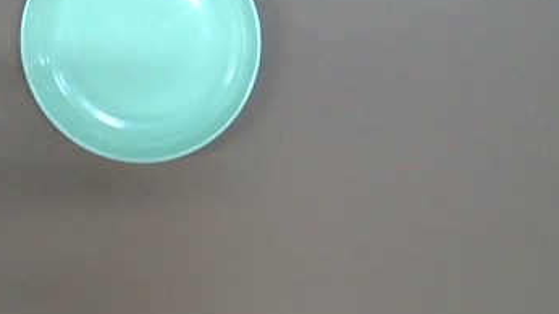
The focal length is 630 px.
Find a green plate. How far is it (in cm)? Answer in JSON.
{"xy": [141, 42], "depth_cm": 53.4}
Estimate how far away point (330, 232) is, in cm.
56.9
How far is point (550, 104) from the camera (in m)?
0.540
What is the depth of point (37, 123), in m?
0.555
